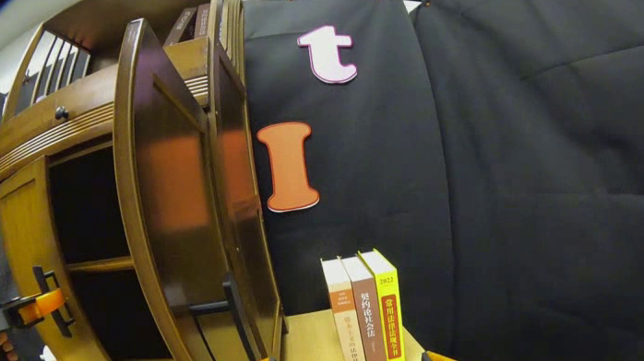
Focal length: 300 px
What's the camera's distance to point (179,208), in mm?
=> about 215 mm
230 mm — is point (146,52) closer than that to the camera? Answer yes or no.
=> yes
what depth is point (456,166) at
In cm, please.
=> about 101.7 cm
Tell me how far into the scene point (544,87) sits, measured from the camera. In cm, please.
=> about 62.1 cm
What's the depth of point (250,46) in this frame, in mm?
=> about 1004 mm
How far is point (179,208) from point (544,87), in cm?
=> about 91.0 cm
